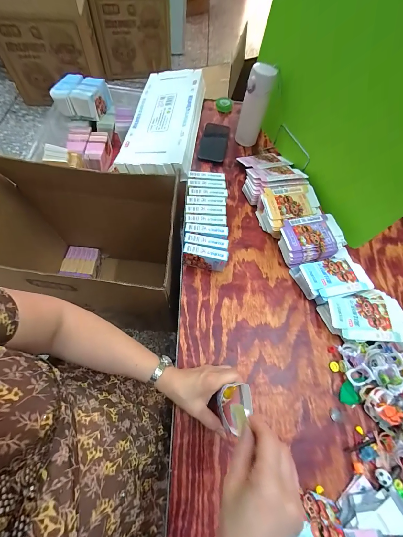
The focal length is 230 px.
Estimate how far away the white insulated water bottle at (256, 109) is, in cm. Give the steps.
Edges: (266, 63), (241, 146)
Physical size across the line of sight ≈ 24.0 cm
Size in pixels = sqrt((266 - 241)^2 + (146 - 63)^2) = 87 px
Depth = focal length * physical size / size in pixels = 230 * 24.0 / 87 = 63.4 cm
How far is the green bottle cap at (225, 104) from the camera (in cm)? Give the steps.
Edges: (215, 105), (232, 105)
Physical size across the line of sight ≈ 5.7 cm
Size in pixels = 232 - 215 = 17 px
Depth = focal length * physical size / size in pixels = 230 * 5.7 / 17 = 77.1 cm
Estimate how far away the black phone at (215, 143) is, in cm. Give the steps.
Edges: (218, 124), (210, 162)
Physical size across the line of sight ≈ 11.9 cm
Size in pixels = sqrt((218 - 210)^2 + (162 - 124)^2) = 39 px
Depth = focal length * physical size / size in pixels = 230 * 11.9 / 39 = 70.2 cm
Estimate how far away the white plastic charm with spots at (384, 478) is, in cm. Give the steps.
Edges: (378, 468), (389, 487)
Physical size across the line of sight ≈ 3.7 cm
Size in pixels = sqrt((389 - 378)^2 + (487 - 468)^2) = 22 px
Depth = focal length * physical size / size in pixels = 230 * 3.7 / 22 = 38.7 cm
